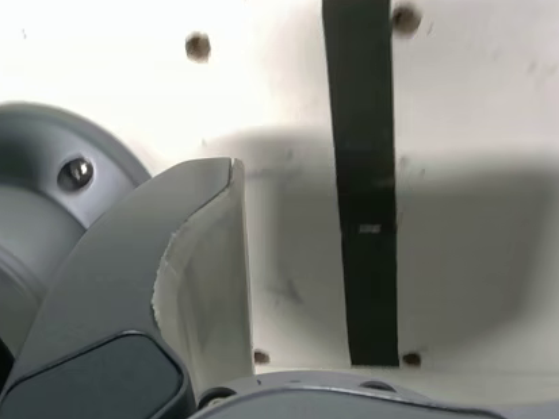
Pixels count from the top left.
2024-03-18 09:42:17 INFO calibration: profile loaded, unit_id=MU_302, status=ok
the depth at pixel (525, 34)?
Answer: Roughly 158 mm
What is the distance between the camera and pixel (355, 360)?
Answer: Roughly 227 mm
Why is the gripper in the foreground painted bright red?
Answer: The gripper isn't bright red; its parts are grey.
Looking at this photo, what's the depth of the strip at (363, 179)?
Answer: Roughly 186 mm
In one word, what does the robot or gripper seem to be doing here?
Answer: Unclear
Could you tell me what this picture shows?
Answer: A close-up view shows grey gripper parts in front of a pale surface with a few dark round holes and a long black band.
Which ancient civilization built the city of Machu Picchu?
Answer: Machu Picchu was built by the Inca.
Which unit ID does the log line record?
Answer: The log line records the unit ID MU_302.
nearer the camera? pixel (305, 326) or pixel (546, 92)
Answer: Pixel (546, 92)
